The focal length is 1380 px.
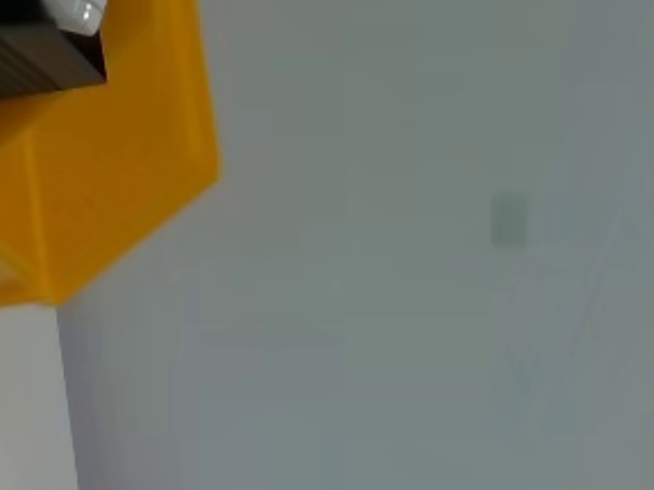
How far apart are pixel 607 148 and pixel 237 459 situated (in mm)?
281

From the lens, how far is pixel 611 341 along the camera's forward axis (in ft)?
2.609

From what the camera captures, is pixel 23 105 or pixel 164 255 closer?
pixel 23 105

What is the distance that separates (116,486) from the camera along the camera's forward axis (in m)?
0.790

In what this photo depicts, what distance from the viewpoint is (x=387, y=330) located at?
2.620ft

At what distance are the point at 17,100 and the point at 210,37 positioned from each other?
1.702 ft

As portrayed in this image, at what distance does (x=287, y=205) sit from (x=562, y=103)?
17.2 cm

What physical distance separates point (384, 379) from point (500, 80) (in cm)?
19.0

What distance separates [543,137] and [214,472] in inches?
10.77

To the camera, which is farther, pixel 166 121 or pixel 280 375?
pixel 280 375

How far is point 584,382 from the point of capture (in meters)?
0.793

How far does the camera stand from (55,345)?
0.753 meters

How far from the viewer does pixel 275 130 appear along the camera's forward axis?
0.815 metres

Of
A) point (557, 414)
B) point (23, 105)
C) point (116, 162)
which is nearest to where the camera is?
point (23, 105)

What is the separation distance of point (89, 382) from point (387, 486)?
0.595 feet

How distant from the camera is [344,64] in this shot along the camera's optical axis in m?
0.819

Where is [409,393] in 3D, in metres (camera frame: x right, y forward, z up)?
(0.048, 0.794, -0.086)

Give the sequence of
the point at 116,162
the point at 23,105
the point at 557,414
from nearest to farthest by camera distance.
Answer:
1. the point at 23,105
2. the point at 116,162
3. the point at 557,414

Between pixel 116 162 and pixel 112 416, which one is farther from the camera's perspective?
pixel 112 416

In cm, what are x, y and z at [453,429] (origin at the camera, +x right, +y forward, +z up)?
(7.2, 79.1, -10.6)

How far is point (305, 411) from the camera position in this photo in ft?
2.604

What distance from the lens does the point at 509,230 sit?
0.804 metres

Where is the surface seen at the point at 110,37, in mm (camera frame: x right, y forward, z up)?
(-50, 322, 48)
